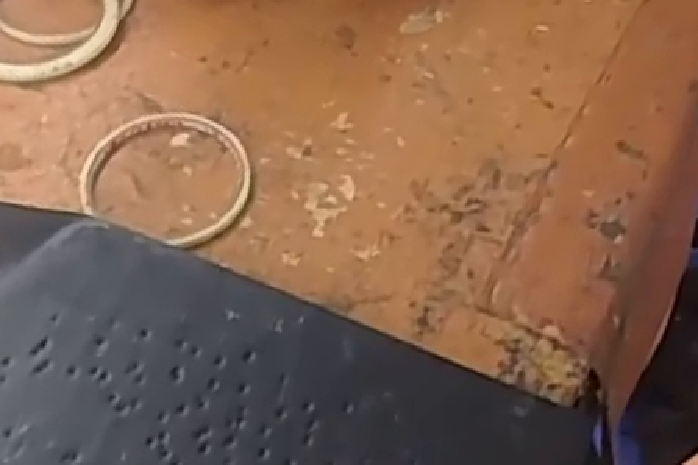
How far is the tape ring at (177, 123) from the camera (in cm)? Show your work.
Edge pixels: (78, 180), (253, 180)
Physical size ≈ 8.9 cm
Apparent size = 253 - 78 = 175 px
Focal length ≈ 1030 px
Distance = focal length · physical size / apparent size = 1030 · 8.9 / 175 = 52.4 cm
